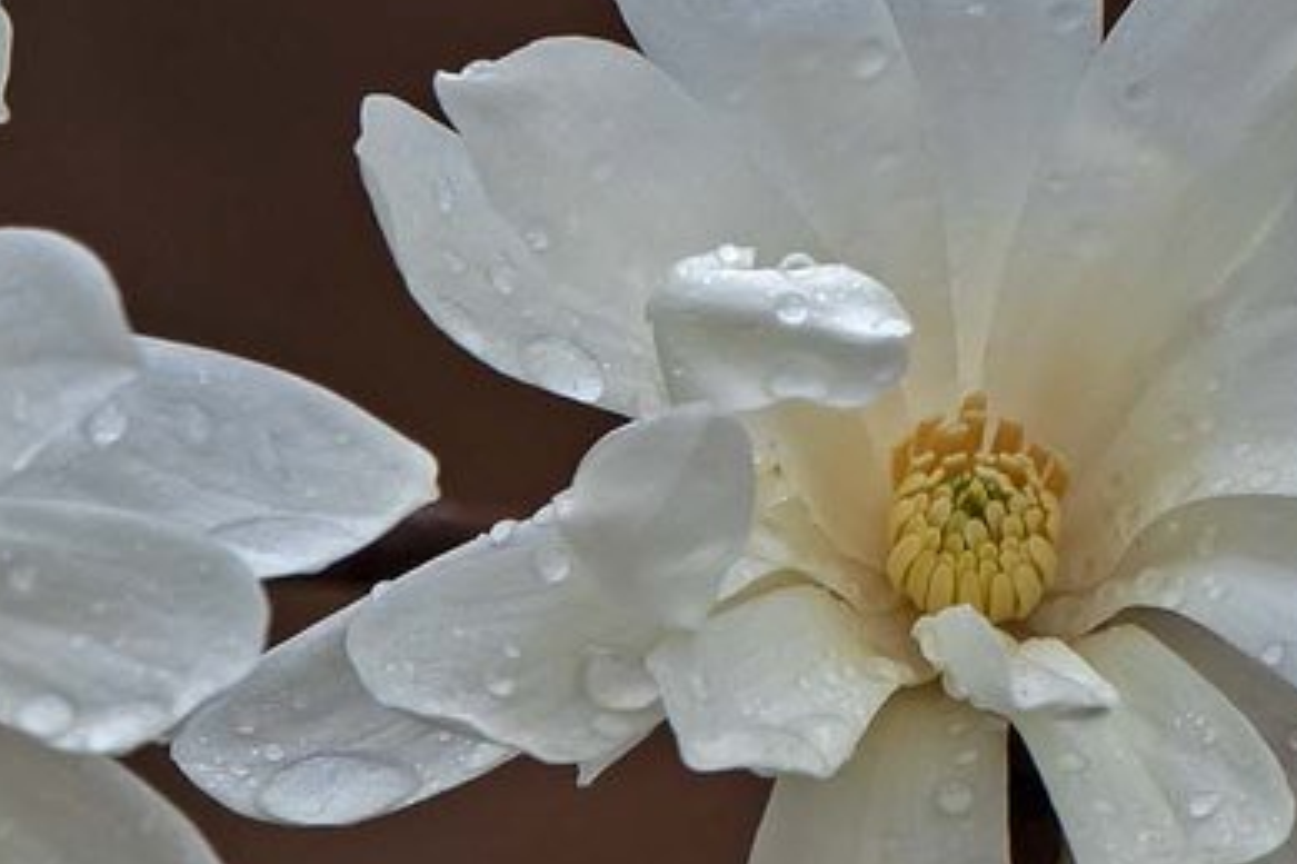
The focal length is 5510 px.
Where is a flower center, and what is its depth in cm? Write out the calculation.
Location: (975, 515)
Endpoints: (971, 395), (985, 615)
Apparent span = √((985 − 971)² + (615 − 395)²) = 220 px
Real span ≈ 1.2 cm
Distance from the camera = focal length × real span ÷ apparent span = 5510 × 1.2 ÷ 220 = 30.1 cm
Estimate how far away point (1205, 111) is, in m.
0.294
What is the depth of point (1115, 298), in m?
0.298
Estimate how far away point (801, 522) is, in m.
0.299
